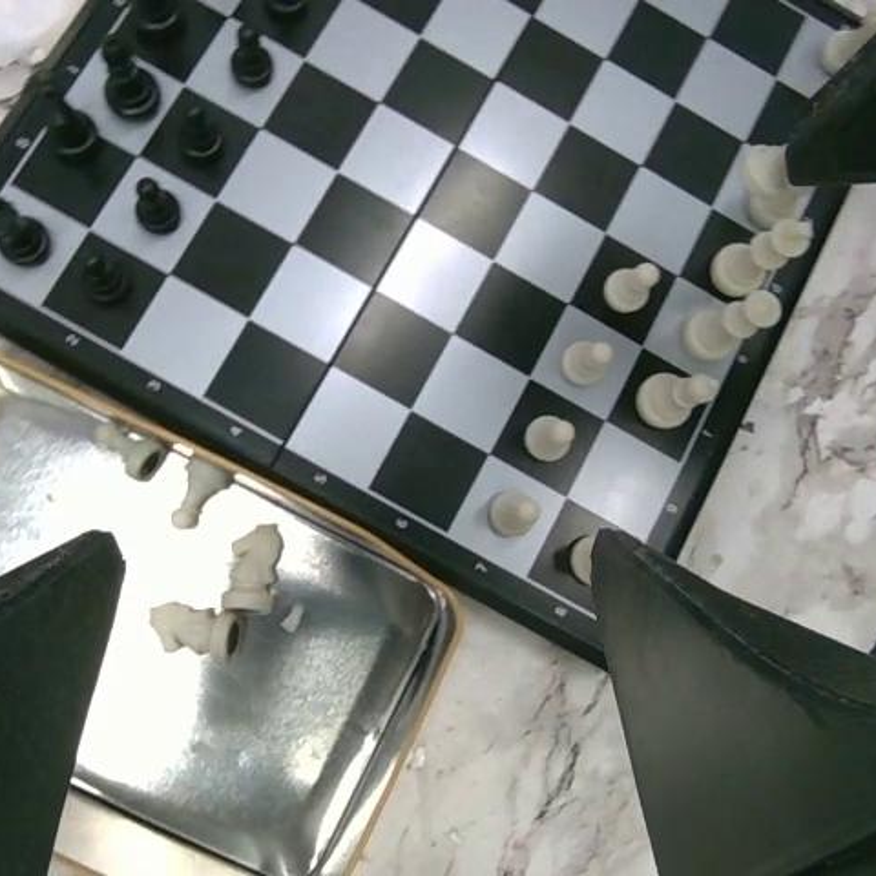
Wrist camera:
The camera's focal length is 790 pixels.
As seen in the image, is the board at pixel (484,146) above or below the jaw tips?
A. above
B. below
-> A
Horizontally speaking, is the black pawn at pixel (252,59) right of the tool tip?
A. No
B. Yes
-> A
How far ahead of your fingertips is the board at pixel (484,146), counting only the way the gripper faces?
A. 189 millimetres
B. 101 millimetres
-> A
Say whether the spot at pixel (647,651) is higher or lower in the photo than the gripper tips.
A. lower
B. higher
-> A
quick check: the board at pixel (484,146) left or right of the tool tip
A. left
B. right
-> B
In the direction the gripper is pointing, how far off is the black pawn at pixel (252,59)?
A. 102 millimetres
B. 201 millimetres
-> B
